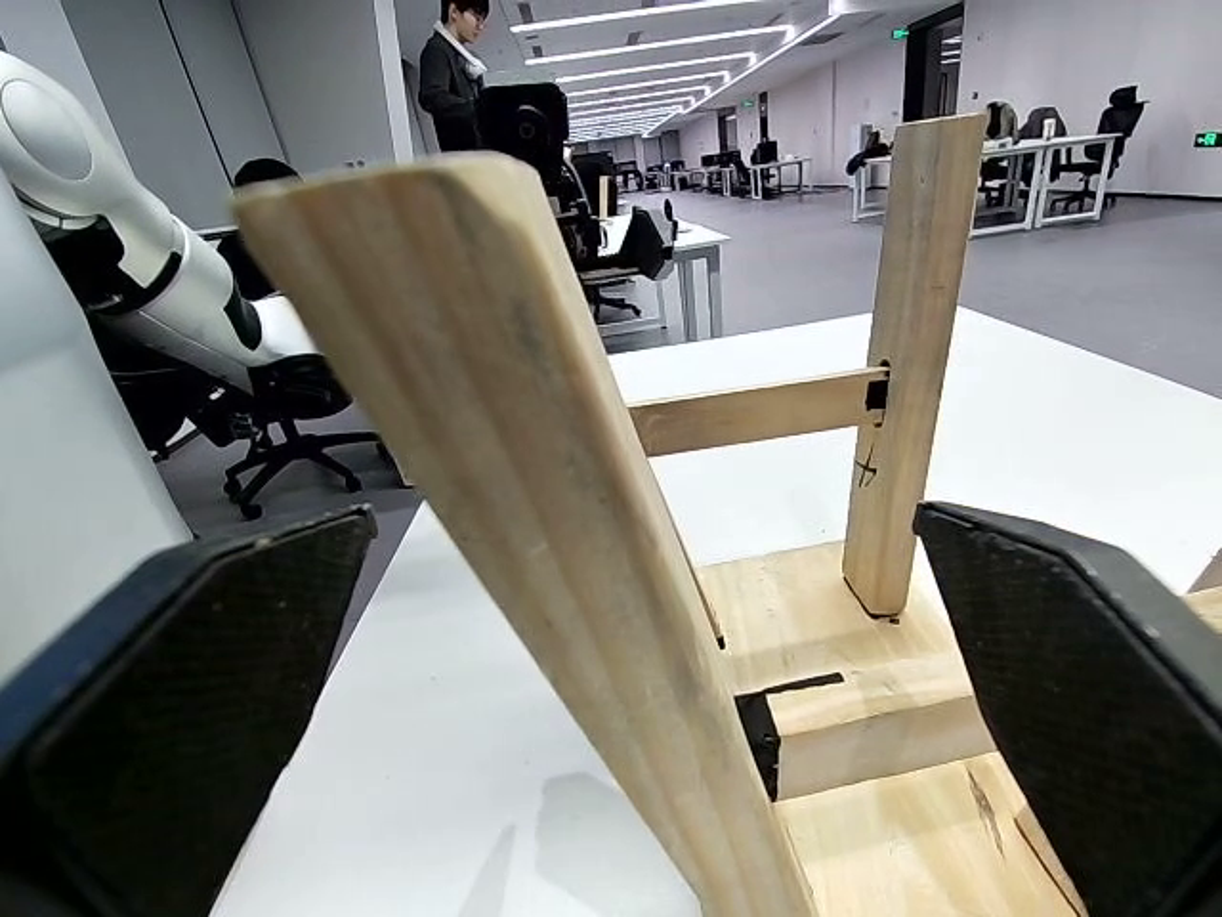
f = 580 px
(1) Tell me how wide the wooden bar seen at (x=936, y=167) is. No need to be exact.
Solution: Probably around 3 cm.
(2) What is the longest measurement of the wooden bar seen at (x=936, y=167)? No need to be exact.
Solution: Around 22 cm, longest side.
